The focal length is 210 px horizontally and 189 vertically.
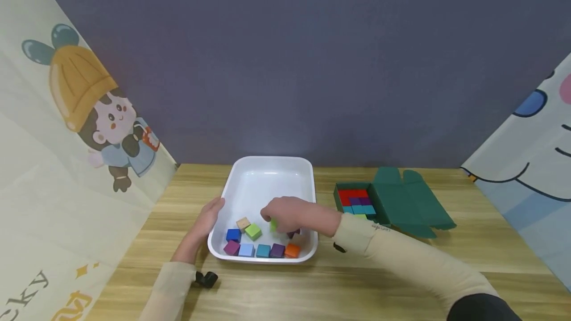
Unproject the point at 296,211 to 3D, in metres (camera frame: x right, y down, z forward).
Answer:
(0.027, 0.114, 0.416)

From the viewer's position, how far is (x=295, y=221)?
0.400 meters

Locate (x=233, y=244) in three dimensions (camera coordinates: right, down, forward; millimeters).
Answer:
(-119, 224, 498)

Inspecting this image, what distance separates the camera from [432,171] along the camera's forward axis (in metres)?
0.726

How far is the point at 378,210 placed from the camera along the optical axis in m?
0.553

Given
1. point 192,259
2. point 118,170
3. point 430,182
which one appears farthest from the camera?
point 430,182

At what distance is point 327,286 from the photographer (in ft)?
1.477

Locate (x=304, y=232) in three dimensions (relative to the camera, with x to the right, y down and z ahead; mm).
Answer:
(56, 208, 545)

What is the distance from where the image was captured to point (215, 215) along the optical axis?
0.506 metres

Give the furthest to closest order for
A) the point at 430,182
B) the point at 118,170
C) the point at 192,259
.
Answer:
the point at 430,182
the point at 118,170
the point at 192,259

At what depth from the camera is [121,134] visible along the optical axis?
506 millimetres

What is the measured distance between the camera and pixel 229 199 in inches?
23.13

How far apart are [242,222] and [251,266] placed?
0.382 ft

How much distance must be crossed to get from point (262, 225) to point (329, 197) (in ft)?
0.746

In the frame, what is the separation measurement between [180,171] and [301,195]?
44.6 cm

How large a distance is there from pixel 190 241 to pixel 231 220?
0.433 ft

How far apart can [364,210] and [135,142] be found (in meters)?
0.649

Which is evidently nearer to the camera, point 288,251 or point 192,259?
point 192,259

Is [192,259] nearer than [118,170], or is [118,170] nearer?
[192,259]

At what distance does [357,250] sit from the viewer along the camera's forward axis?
338 mm

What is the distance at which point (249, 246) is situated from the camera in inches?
19.65

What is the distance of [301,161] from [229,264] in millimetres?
359
